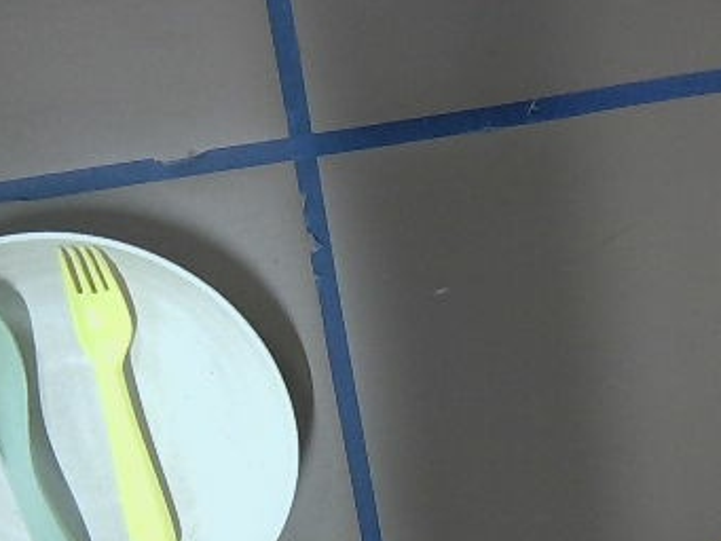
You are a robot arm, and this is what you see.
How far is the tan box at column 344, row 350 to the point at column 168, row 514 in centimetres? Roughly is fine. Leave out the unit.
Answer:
Tan box not visible
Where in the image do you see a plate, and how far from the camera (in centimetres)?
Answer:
column 233, row 453, 46 centimeters
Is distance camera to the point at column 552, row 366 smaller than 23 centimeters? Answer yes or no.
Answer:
No
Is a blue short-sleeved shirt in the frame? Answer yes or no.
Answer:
No
